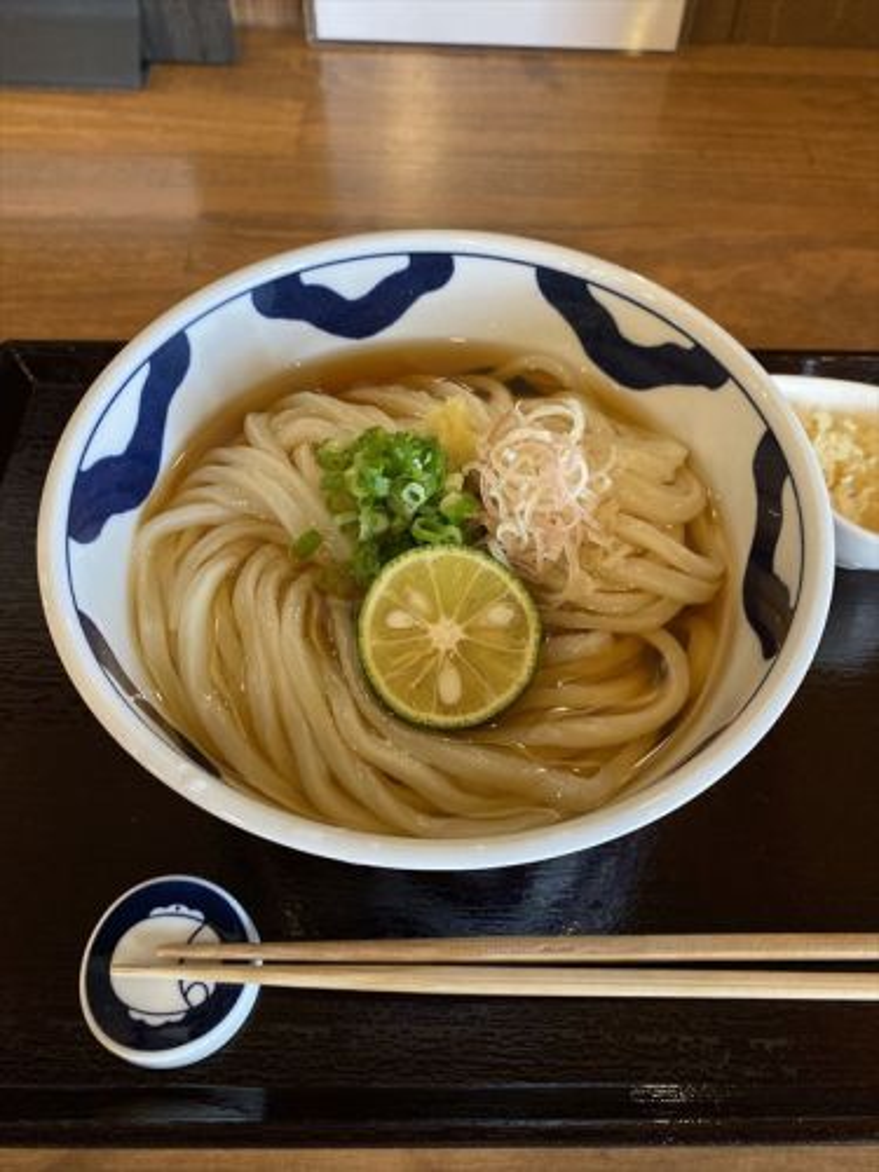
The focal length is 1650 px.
**How wide is the sudachi citrus slice, for grasping purposes?
1) 4.7 cm 2) 10.1 cm**
1

**Do you know how wide the green garnish at x=394, y=498 is?
1) 7.6 cm 2) 2.5 cm 3) 4.3 cm 4) 13.3 cm**
3

**In the real world, how wide is the bowl of udon at x=432, y=554?
1) 44.1 cm 2) 89.1 cm 3) 21.8 cm**
3

**Edge to edge, how wide is the white rim of bowl at x=383, y=842?
1) 36.7 cm 2) 18.2 cm**
2

**Next: the green garnish at x=394, y=498 or the white rim of bowl at x=383, y=842, which is closer to the camera?
1) the green garnish 2) the white rim of bowl**
2

